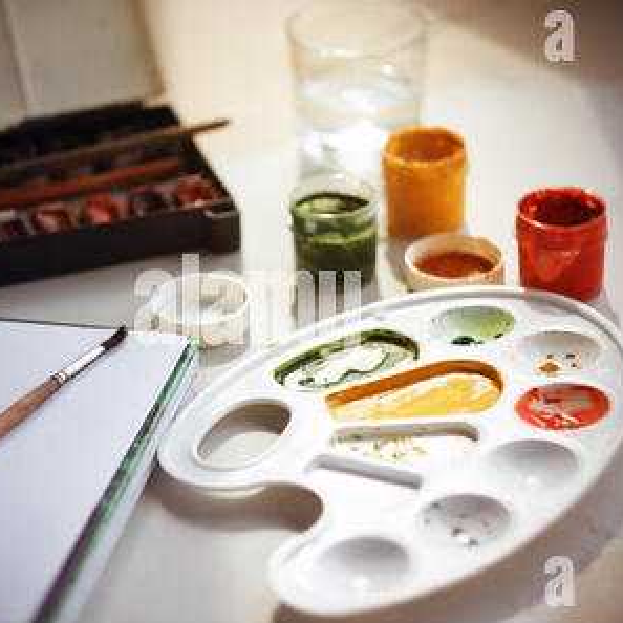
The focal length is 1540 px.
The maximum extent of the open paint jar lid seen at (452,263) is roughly 1.7 inches.
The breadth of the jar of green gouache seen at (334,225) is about 1.4 inches.
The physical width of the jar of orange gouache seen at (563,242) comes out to 1.5 inches.
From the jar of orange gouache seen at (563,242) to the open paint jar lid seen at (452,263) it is 2.5 inches.
